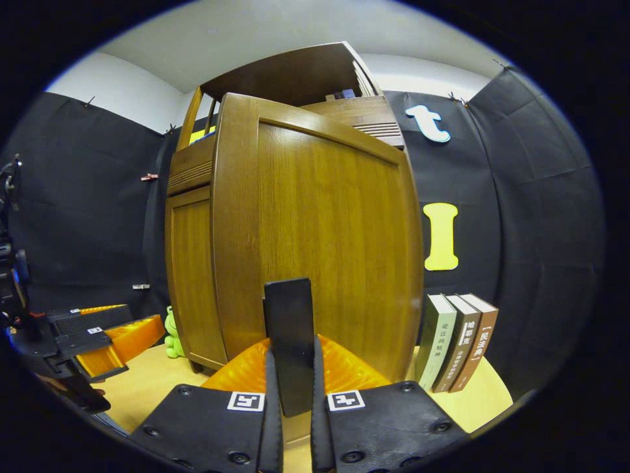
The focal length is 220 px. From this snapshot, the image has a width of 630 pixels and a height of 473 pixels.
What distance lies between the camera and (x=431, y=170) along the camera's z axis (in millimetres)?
832

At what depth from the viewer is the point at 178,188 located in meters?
0.444

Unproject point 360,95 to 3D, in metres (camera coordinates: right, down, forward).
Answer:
(0.191, -0.605, 0.622)

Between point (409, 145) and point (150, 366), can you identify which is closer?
point (150, 366)

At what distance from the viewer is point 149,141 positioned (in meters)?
0.877

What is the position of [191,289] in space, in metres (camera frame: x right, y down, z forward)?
(-0.298, 0.146, 0.434)

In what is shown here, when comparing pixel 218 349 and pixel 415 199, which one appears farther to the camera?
pixel 218 349

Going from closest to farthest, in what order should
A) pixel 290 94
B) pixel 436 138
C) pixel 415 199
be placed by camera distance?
pixel 415 199
pixel 290 94
pixel 436 138

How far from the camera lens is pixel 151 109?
100.7 cm

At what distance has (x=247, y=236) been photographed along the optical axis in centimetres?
15.7

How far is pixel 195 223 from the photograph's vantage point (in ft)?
1.416

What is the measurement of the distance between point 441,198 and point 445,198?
0.084 feet

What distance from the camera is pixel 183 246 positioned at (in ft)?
1.466

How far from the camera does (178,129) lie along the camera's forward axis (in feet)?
3.251

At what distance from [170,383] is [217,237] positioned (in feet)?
2.281

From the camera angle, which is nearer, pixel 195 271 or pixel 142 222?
pixel 195 271

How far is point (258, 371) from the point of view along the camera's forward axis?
0.087m

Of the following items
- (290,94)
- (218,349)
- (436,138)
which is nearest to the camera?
(218,349)

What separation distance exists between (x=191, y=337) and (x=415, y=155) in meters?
1.175

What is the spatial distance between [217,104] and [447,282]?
1.397 metres

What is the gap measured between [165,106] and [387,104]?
192.2 cm

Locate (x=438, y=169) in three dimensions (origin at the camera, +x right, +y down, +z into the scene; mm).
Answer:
(588, -356, 824)

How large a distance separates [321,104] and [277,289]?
16.56 inches
